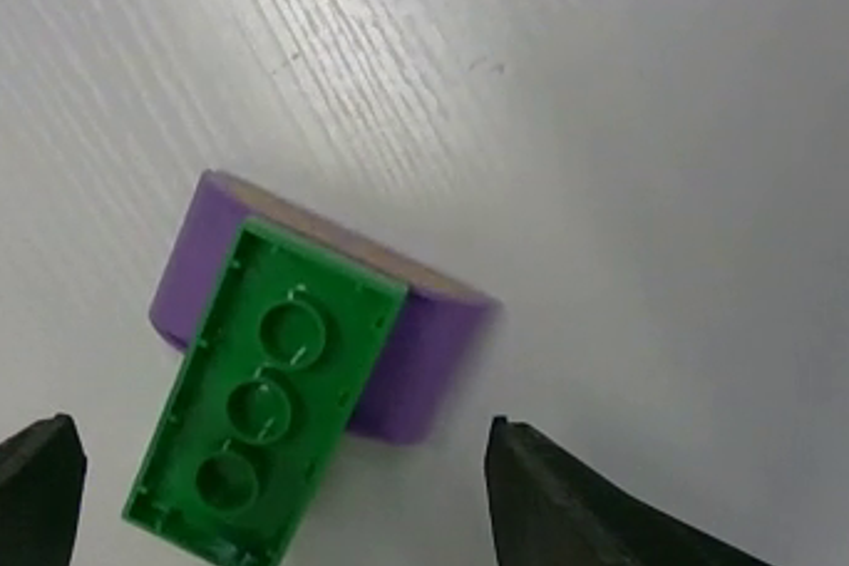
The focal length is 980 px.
**Question:** From which side should air be blown at the green lego @ x=296, y=328 to move it away from the photo's middle, right or left?
**Answer:** right

**Question:** For someone standing behind the camera and looking the same way, is the green lego @ x=296, y=328 to their right or left?
**Answer:** left

